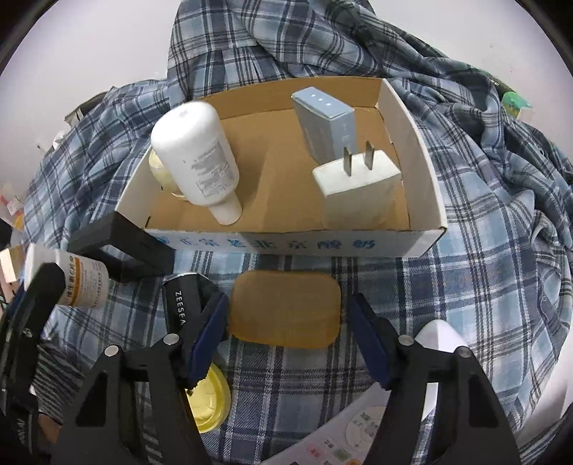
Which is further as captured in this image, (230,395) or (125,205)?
(125,205)

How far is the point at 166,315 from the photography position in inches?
4.31

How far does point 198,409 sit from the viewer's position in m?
0.100

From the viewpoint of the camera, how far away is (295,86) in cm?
19.6

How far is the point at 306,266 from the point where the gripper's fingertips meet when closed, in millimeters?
25

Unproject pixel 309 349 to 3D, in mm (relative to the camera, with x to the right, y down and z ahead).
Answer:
(14, 64, 116)

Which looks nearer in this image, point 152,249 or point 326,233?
point 326,233

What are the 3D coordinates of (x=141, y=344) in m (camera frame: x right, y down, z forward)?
(-0.115, 0.084, 0.133)

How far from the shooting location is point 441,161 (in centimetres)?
15.4

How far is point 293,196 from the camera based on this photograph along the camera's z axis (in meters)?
0.168

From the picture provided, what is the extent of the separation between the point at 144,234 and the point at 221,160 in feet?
0.251

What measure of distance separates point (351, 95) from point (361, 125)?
42 mm

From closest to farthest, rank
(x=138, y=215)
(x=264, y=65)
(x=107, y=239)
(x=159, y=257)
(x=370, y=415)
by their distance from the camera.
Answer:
(x=370, y=415) < (x=107, y=239) < (x=159, y=257) < (x=138, y=215) < (x=264, y=65)

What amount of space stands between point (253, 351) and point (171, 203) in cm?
15.4

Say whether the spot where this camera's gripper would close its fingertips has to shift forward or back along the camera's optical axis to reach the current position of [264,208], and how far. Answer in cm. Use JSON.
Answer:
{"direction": "forward", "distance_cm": 3.9}

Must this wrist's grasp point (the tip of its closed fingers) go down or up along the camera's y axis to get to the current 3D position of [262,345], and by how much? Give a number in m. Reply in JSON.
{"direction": "down", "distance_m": 0.028}

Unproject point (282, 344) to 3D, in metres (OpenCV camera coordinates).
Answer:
(-0.002, 0.057, 0.109)

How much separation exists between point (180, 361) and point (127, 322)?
0.126m

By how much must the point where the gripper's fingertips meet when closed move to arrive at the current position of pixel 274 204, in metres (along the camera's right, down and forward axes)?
(-0.010, -0.063, 0.039)

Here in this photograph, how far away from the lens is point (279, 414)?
99mm

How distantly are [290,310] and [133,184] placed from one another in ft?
0.586

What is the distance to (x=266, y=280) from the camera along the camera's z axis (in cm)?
12.3

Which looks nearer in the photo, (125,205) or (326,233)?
(326,233)

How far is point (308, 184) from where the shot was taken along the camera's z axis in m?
0.171

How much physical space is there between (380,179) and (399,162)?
8.6 cm

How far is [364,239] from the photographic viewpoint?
10.9cm

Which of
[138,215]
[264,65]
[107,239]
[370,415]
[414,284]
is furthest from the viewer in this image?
[264,65]
